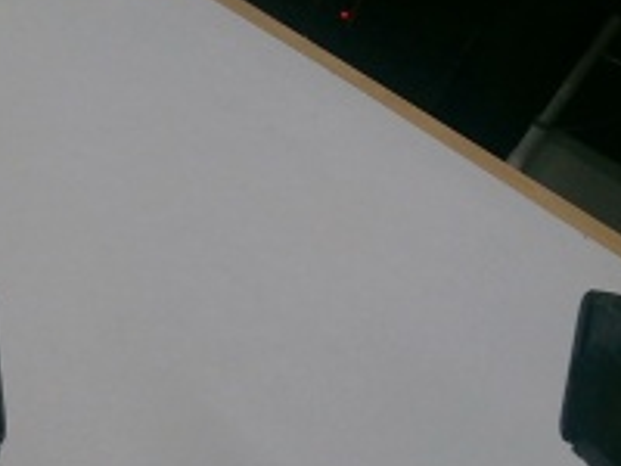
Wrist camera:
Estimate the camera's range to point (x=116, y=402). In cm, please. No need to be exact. 19
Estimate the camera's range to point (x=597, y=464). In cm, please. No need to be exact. 9
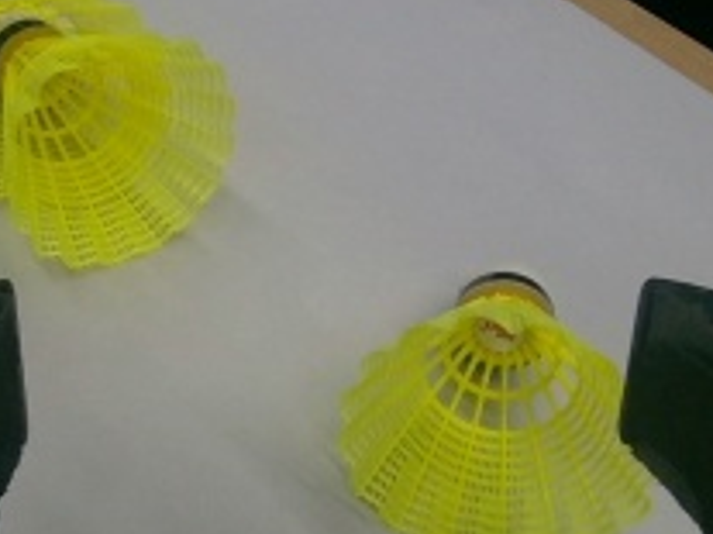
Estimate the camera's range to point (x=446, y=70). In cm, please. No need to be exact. 32
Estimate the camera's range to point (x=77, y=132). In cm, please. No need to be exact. 21
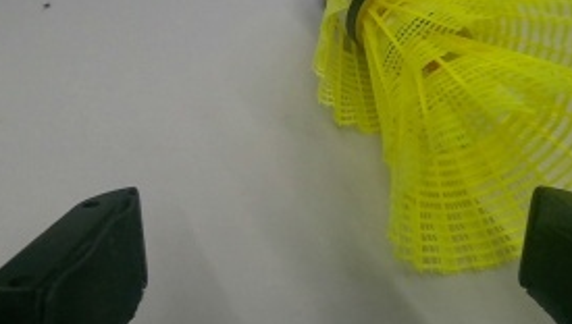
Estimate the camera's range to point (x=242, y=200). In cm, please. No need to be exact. 13
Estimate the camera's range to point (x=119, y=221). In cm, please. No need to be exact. 8
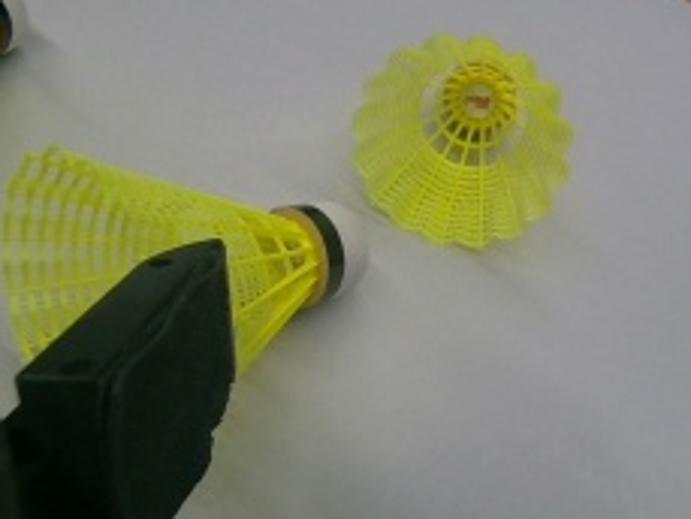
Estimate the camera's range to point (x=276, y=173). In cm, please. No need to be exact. 21
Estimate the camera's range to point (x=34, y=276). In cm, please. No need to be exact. 16
